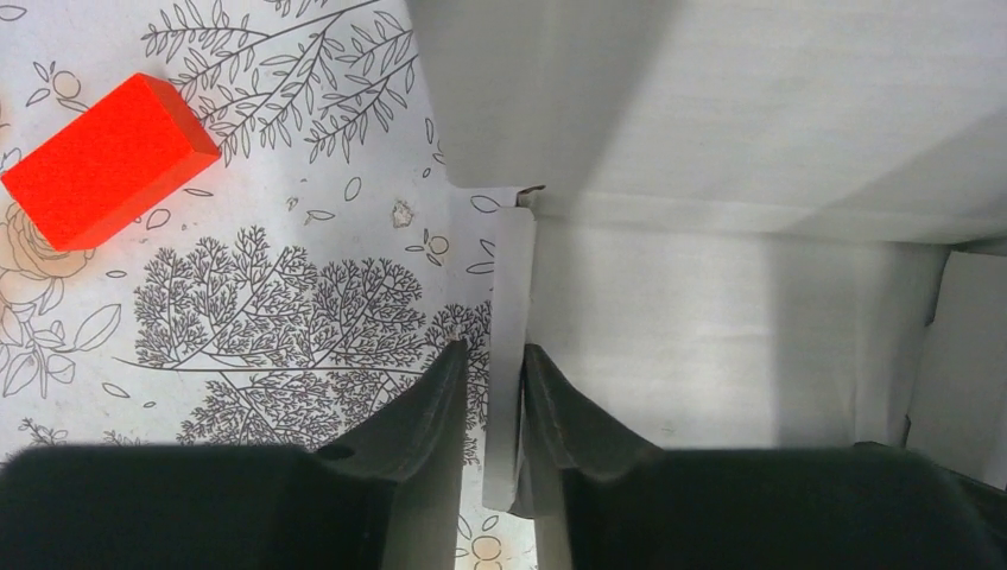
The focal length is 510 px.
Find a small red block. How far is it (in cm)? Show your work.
Pixel: (108, 160)
Edge pixels: (32, 223), (189, 107)
Apparent span = √((189 − 32)² + (223 − 107)²) = 195 px
Real span ≈ 5.3 cm
Distance = focal length × real span ÷ apparent span = 510 × 5.3 ÷ 195 = 13.9 cm
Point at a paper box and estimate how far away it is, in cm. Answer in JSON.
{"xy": [713, 298], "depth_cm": 14.8}
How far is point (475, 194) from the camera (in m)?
0.147
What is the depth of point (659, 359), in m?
0.150
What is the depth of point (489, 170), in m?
0.142
